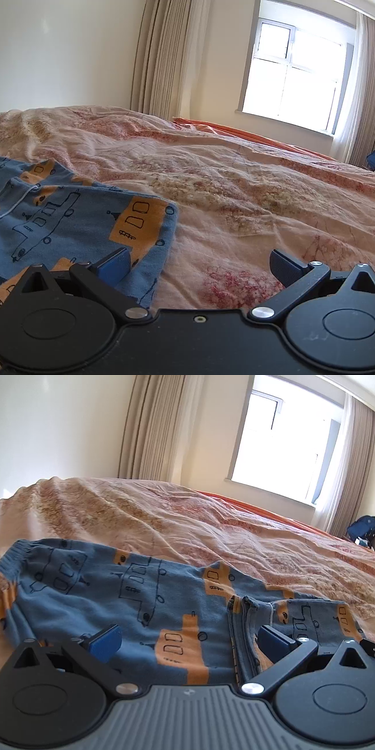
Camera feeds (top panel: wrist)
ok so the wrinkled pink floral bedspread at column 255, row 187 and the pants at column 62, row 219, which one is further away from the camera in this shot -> the wrinkled pink floral bedspread
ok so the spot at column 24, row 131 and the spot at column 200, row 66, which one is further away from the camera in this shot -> the spot at column 200, row 66
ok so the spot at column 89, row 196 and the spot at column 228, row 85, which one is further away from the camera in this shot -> the spot at column 228, row 85
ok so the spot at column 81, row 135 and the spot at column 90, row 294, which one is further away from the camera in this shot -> the spot at column 81, row 135
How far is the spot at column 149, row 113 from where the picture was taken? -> 258.1 centimetres
